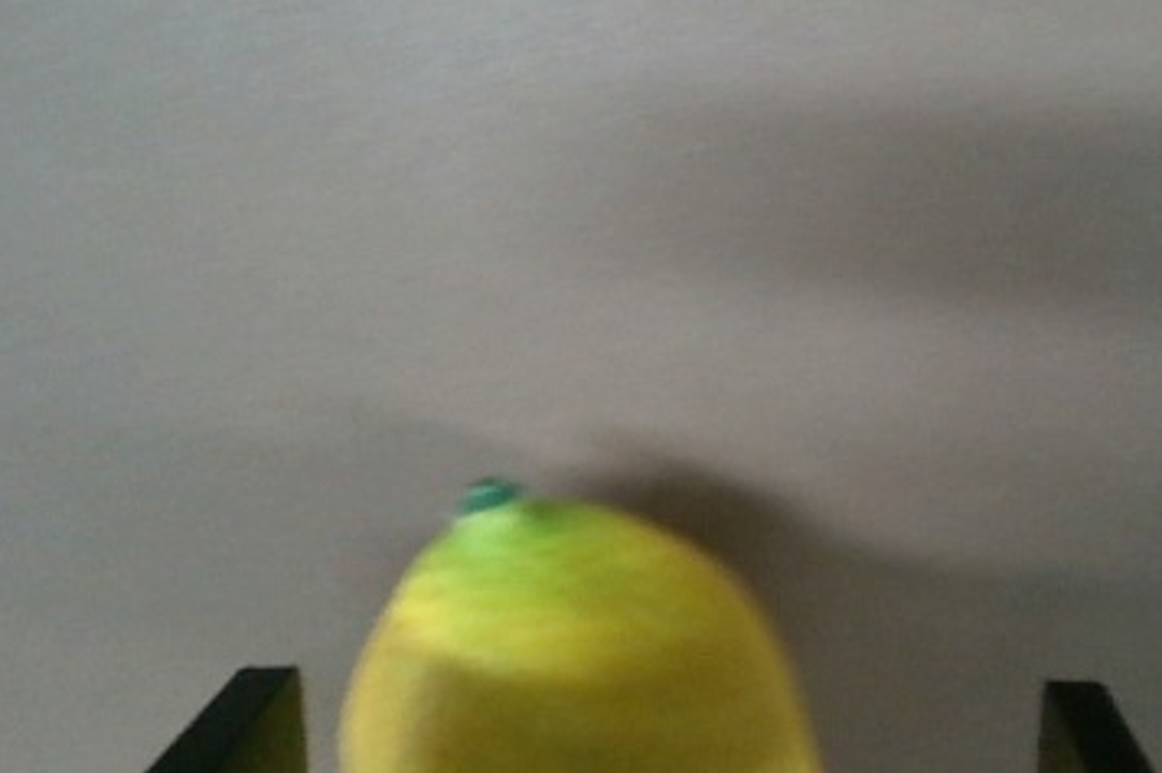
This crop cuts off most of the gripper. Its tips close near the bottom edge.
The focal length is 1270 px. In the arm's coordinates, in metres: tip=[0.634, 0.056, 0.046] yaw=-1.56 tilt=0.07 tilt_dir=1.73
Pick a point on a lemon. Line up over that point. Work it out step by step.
Lemon: pixel (585, 764)
Where the gripper would land: (675, 743)
Gap right in the picture ≈ -0.008 m
Gap up in the picture ≈ 0.005 m
Picture right, in the arm's axes = (cos(yaw), sin(yaw)) = (cos(-1.56), sin(-1.56)) = (0.011, -1.000)
Picture up, in the arm's axes = (-sin(yaw), cos(yaw)) = (1.000, 0.011)
Move = gap right × picture right + gap up × picture up = -0.008 × (0.011, -1.000) + 0.005 × (1.000, 0.011) = (0.005, 0.008) m
Target = tip + move = (0.634, 0.056) + (0.005, 0.008) = (0.639, 0.064) m
Distance to move = √(0.005² + 0.008²) = 0.009 m
Lined up already (within 0.02 m)? 0.009 < 0.02, so yes
